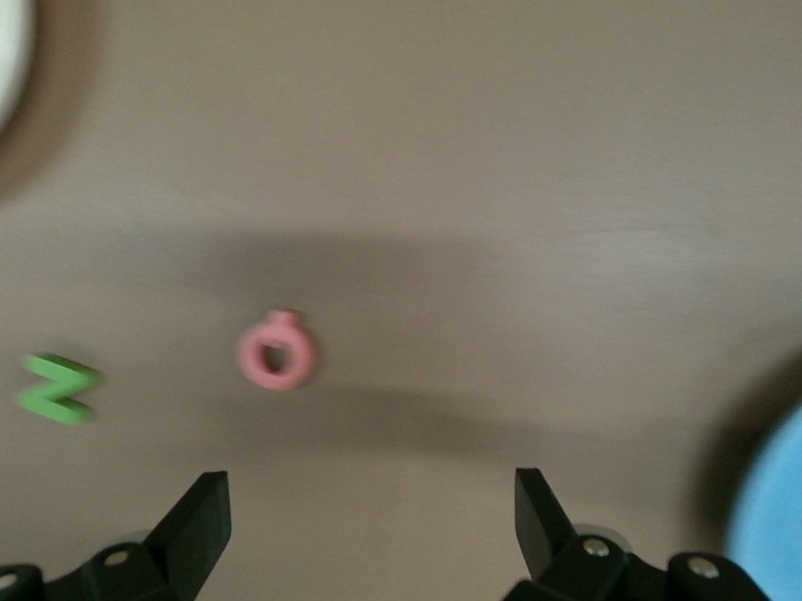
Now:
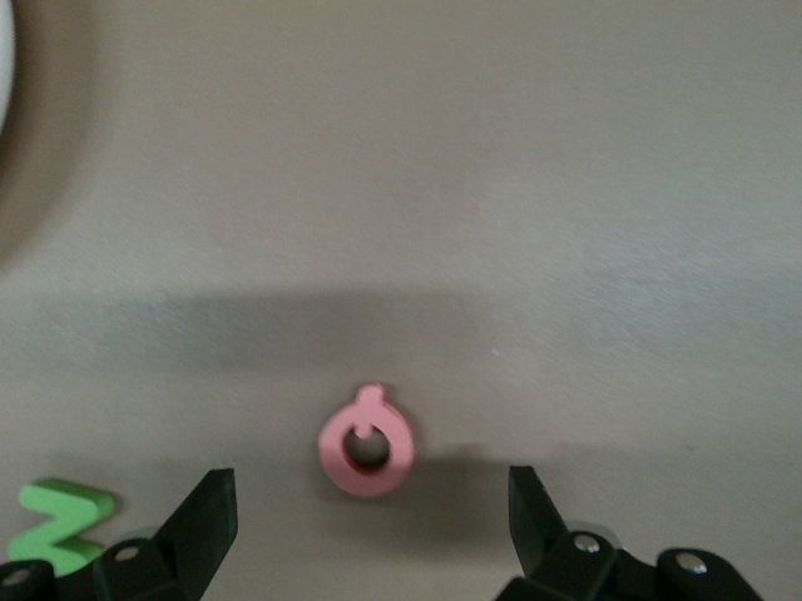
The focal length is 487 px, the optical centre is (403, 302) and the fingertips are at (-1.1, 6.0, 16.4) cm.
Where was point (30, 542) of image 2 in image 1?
[35, 396]
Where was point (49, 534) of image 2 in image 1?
[49, 393]
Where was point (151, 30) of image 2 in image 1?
[142, 18]
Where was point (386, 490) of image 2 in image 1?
[289, 386]
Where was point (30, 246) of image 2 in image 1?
[38, 177]
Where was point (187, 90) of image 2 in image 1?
[167, 69]
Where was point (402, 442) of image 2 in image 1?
[306, 355]
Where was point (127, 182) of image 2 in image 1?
[115, 135]
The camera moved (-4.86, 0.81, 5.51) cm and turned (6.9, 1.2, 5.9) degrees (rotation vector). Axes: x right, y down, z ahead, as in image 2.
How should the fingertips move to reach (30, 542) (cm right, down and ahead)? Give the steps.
Same point in image 1: (35, 396)
Lens distortion: small
Without the rotation = (35, 396) rotated by (-6.9, -1.2, -5.9) degrees = (20, 501)
Shift in y = 501 - 542 = -41 px
Pixels from centre = 501 - 302 = 199 px
Depth = (focal length * move down - pixels from centre * move ahead) / shift = (487 * 0.81 - 199 * 5.51) / (-41) = (394.47 - 1096.49) / (-41) = -702.02 / (-41) = 17.1 cm
Right of the camera ≈ -13.2 cm
Down from the camera ≈ 8.6 cm
From the fingertips = (right, down, depth) - fingertips = (-13.2, 8.6, 17.1) - (-1.1, 6.0, 16.4) = (-12.1, 2.6, 0.7) cm
Would closing now pinch that exact spot? no
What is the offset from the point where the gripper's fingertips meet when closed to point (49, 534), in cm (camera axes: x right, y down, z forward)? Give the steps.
Same point in image 1: (49, 393)
Lens distortion: small
Without the rotation = (49, 393) rotated by (-6.9, -1.2, -5.9) degrees = (35, 496)
Shift in y = 496 - 534 = -38 px
Pixels from centre = 496 - 302 = 194 px
Depth = (focal length * move down - pixels from centre * move ahead) / shift = (487 * 0.81 - 194 * 5.51) / (-38) = (394.47 - 1068.94) / (-38) = -674.47 / (-38) = 17.7 cm
Right of the camera ≈ -13.0 cm
Down from the camera ≈ 8.6 cm
From the fingertips = (right, down, depth) - fingertips = (-13.0, 8.6, 17.7) - (-1.1, 6.0, 16.4) = (-11.9, 2.6, 1.3) cm
Would closing now pinch that exact spot? no
